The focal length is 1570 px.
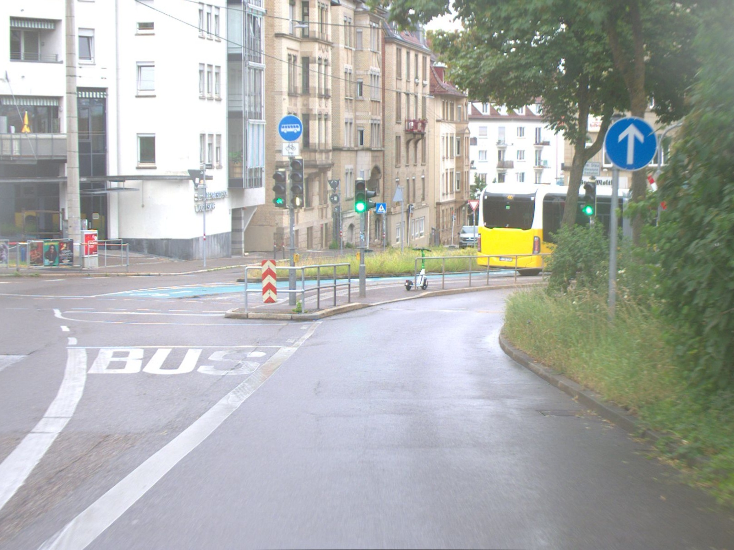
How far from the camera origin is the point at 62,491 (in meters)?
9.95

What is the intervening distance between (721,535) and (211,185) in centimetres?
6441

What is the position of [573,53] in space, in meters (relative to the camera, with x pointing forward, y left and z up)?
(27.34, -3.59, 3.84)

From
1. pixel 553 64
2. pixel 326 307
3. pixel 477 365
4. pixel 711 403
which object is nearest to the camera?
pixel 711 403

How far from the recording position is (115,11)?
231 ft

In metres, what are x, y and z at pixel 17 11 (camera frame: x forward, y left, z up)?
(65.83, 14.62, 10.94)

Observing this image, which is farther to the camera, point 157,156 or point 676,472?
point 157,156

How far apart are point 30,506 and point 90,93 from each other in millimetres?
49308

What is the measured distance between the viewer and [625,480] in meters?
10.4

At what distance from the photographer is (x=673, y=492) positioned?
387 inches

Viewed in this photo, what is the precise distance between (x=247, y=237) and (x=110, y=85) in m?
12.7

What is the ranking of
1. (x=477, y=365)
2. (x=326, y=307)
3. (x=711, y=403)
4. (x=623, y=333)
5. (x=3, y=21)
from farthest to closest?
1. (x=3, y=21)
2. (x=326, y=307)
3. (x=477, y=365)
4. (x=623, y=333)
5. (x=711, y=403)

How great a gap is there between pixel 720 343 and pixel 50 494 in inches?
239

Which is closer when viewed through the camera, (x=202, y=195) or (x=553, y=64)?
(x=553, y=64)

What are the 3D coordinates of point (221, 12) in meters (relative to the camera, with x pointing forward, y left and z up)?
(73.58, 6.82, 12.24)

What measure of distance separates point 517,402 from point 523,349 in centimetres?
659

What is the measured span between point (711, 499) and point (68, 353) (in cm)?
1374

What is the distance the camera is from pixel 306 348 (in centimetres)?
2305

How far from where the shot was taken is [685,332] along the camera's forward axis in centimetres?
1407

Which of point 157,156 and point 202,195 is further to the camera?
point 157,156

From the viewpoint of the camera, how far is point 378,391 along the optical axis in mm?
16775

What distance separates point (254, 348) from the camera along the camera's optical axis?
23.1 metres

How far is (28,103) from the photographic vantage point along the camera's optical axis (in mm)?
66485
